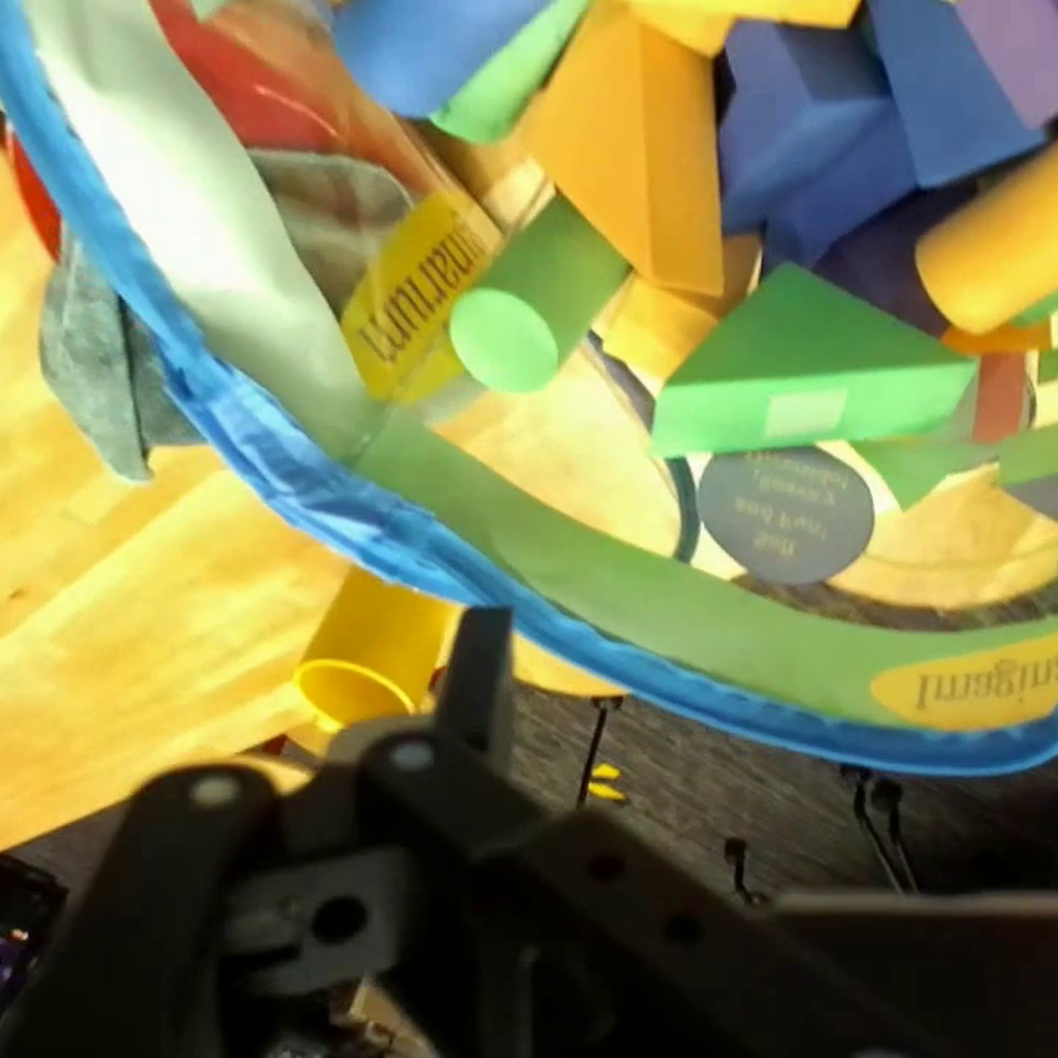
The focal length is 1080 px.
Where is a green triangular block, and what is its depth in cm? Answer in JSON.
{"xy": [810, 369], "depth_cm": 35.4}
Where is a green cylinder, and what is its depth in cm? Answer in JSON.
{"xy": [540, 301], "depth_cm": 34.8}
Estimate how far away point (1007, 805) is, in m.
2.82
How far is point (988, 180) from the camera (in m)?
0.34
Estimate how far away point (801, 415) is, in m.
0.36
